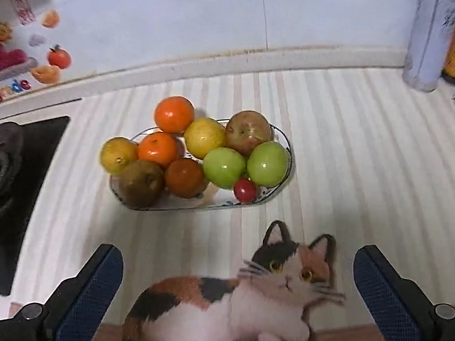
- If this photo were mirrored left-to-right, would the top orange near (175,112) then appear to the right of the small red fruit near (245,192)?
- Yes
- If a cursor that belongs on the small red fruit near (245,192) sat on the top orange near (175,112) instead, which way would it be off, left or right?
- Left
